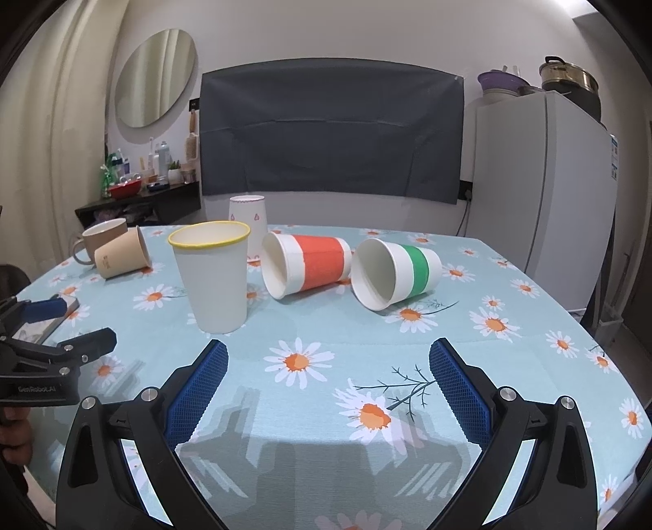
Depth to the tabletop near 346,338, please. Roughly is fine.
22cm
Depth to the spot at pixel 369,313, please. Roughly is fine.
25cm
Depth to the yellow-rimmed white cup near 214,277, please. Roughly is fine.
18cm
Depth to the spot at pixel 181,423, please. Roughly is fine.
6cm
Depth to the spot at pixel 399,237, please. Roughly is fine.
50cm
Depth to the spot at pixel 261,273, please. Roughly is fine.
33cm
